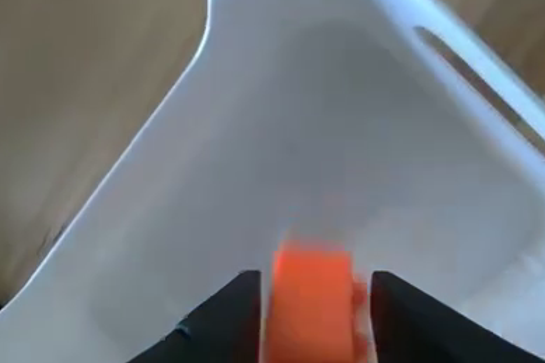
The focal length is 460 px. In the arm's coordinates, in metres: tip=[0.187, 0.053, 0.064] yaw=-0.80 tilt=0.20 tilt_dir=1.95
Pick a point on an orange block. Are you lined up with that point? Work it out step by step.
Orange block: at (313, 296)
Going straight down, the gripper lands at: (322, 295)
Offset right in the image: about -0.001 m
Offset up in the image: about 0.001 m
Image right, in the arm's axes = (cos(yaw), sin(yaw)) = (cos(-0.80), sin(-0.80)) = (0.697, -0.717)
Image up, in the arm's axes = (-sin(yaw), cos(yaw)) = (0.717, 0.697)
Move = offset right * image right + offset up * image up = -0.001 * (0.697, -0.717) + 0.001 * (0.717, 0.697) = (0.000, 0.001) m
Target = tip + move = (0.187, 0.053) + (0.000, 0.001) = (0.187, 0.054) m
Length of the move = sqrt(0.000^2 + 0.001^2) = 0.001 m
Lined up (within 0.02 m)? 0.001 < 0.02, so yes
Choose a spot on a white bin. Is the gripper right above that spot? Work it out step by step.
White bin: at (460, 198)
Going straight down, the gripper lands at: (322, 295)
Offset right in the image: about 0.045 m
Offset up in the image: about 0.008 m
Image right, in the arm's axes = (cos(yaw), sin(yaw)) = (cos(-0.80), sin(-0.80)) = (0.697, -0.717)
Image up, in the arm's axes = (-sin(yaw), cos(yaw)) = (0.717, 0.697)
Move = offset right * image right + offset up * image up = 0.045 * (0.697, -0.717) + 0.008 * (0.717, 0.697) = (0.037, -0.027) m
Target = tip + move = (0.187, 0.053) + (0.037, -0.027) = (0.224, 0.026) m
Length of the move = sqrt(0.037^2 + (-0.027)^2) = 0.046 m
Lined up (within 0.02 m)? 0.046 >= 0.02, so no
